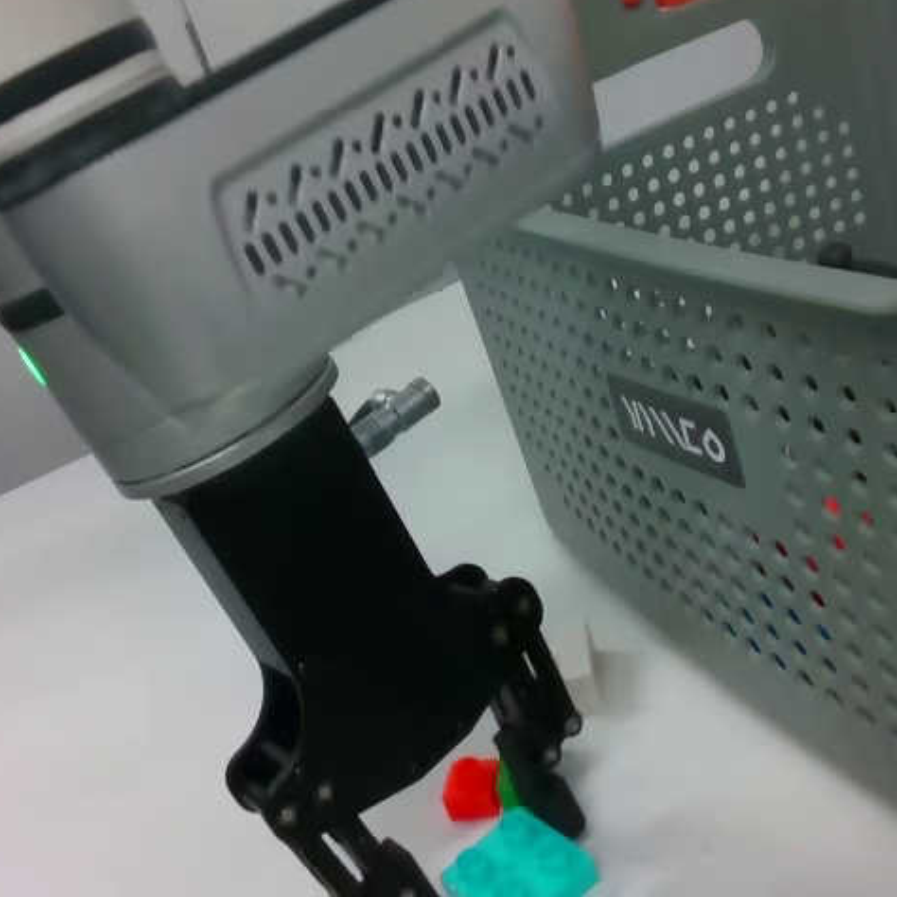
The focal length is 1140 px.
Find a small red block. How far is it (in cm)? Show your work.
Pixel: (470, 793)
Endpoints: (445, 789), (494, 789)
Size in pixels = 494 - 445 = 49 px
Physical size ≈ 1.5 cm
Distance from the camera = focal length × physical size / size in pixels = 1140 × 1.5 / 49 = 34.9 cm
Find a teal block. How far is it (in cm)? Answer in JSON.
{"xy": [521, 860], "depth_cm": 31.3}
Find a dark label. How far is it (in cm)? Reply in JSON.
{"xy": [689, 432], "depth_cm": 29.1}
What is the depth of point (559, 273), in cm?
32.0
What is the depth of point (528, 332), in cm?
36.3
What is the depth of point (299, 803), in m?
0.246
